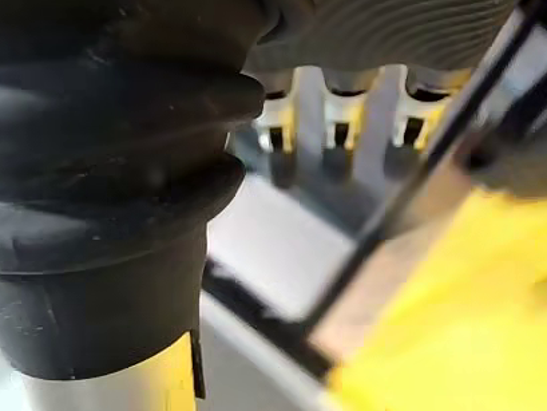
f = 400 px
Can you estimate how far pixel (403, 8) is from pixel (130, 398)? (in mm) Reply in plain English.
The 3D distance between pixel (130, 398) and pixel (403, 8) comes to 83 mm.

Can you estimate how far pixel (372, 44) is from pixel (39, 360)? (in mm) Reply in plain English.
The 3D distance between pixel (39, 360) and pixel (372, 44) comes to 82 mm.

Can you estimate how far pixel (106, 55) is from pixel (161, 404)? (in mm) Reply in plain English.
The 3D distance between pixel (161, 404) and pixel (106, 55) comes to 60 mm.

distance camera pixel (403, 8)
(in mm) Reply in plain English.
In this image, the depth of pixel (403, 8) is roughly 73 mm.

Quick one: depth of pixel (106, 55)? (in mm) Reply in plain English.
In this image, the depth of pixel (106, 55) is roughly 46 mm.

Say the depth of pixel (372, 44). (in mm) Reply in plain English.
The distance from the camera to pixel (372, 44) is 84 mm.

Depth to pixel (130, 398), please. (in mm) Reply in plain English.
Pixel (130, 398) is at a depth of 69 mm.

